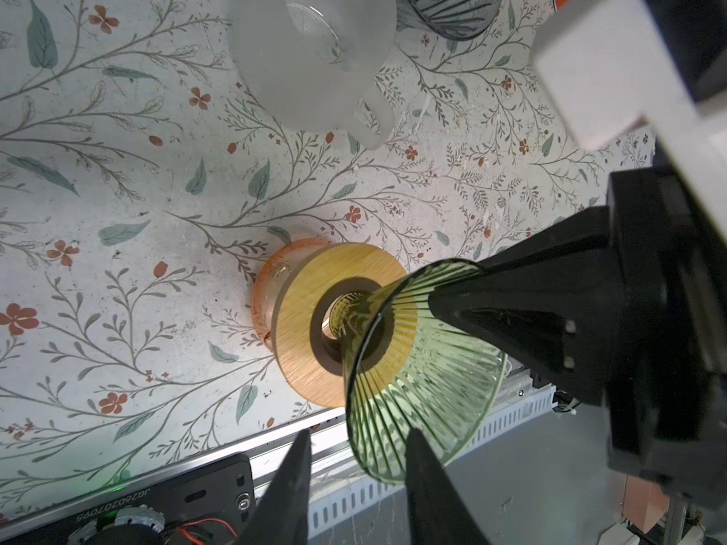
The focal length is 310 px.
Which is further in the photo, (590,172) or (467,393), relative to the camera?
(590,172)

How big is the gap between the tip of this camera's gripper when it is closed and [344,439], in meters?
0.26

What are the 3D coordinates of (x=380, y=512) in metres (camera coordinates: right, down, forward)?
(0.020, 0.264, 0.361)

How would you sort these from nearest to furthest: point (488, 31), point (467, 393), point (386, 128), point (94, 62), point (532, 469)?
point (467, 393) → point (94, 62) → point (386, 128) → point (488, 31) → point (532, 469)

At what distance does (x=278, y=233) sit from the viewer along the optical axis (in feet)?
0.86

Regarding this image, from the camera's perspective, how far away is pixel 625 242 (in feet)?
0.34

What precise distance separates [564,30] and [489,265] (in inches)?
3.56

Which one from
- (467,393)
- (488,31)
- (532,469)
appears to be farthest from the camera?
(532,469)

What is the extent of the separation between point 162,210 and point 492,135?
0.35 m

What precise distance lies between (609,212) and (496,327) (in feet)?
0.21

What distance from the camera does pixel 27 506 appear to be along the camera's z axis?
204 mm

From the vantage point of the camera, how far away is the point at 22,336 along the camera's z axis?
0.19 metres

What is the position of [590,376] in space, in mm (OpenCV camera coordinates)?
(90, 39, 123)

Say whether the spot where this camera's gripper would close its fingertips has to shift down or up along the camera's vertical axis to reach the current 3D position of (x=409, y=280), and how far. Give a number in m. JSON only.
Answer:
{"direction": "up", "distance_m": 0.048}

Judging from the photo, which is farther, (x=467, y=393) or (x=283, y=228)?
(x=283, y=228)

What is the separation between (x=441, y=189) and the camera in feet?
1.12

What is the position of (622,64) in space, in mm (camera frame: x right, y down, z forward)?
(54, -40, 65)

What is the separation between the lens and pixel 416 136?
12.46 inches

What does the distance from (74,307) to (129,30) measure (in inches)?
6.87

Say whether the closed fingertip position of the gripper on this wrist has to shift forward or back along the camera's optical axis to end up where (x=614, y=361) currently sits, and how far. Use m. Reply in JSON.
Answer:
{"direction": "forward", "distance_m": 0.019}

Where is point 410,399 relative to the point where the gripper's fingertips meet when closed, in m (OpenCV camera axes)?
(0.029, 0.017, 0.081)

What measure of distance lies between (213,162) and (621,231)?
246 millimetres

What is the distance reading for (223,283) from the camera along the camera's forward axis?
0.24 meters

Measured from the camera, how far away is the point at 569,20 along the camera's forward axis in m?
0.07

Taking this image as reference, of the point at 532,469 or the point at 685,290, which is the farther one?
the point at 532,469

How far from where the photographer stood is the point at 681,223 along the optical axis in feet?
0.34

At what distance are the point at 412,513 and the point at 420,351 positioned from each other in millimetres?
106
